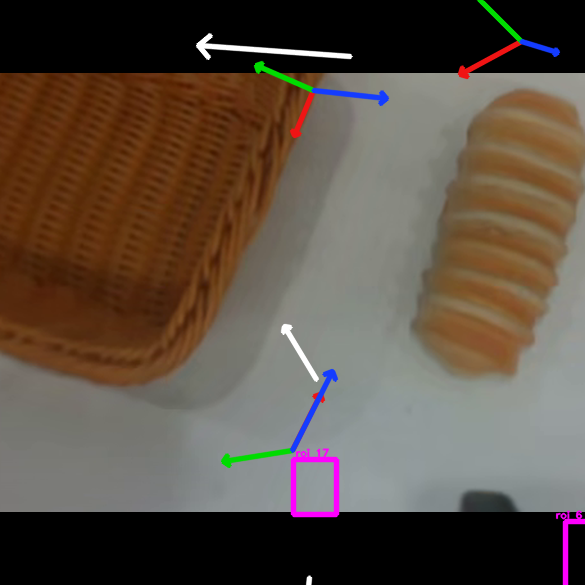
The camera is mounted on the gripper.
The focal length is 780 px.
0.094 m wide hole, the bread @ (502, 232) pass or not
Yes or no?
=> yes
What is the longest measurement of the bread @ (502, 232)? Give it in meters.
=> 0.148 m
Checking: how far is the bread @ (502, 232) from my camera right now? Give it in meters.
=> 0.371 m
